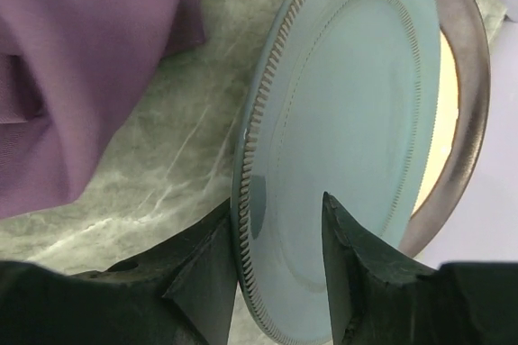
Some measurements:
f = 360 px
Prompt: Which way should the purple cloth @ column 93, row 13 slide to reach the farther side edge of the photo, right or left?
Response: Right.

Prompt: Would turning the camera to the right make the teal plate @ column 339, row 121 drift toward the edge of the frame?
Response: No.

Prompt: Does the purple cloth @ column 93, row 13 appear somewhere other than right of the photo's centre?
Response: Yes.

